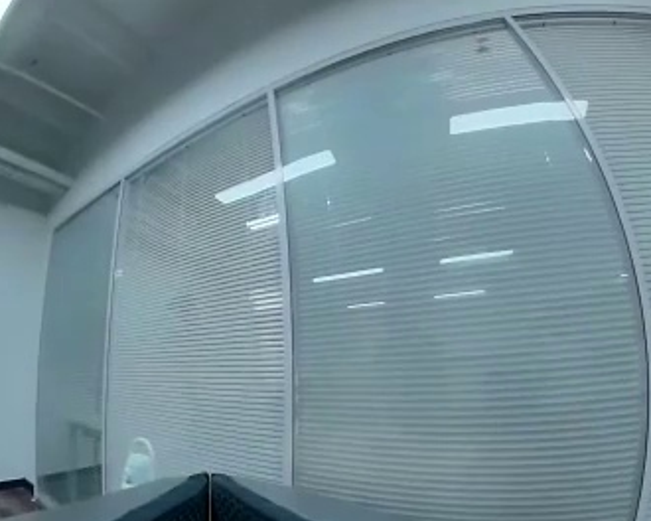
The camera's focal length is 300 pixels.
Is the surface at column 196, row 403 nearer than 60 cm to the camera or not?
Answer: No.
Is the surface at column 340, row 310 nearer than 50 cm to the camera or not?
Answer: No.
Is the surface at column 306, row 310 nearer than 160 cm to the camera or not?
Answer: Yes.
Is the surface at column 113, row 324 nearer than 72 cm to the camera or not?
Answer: No.
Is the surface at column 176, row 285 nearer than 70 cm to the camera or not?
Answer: No.
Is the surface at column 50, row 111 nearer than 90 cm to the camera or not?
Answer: No.
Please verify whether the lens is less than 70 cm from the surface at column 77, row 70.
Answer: No.
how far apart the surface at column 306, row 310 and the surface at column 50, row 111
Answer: Straight line: 284.1 cm.
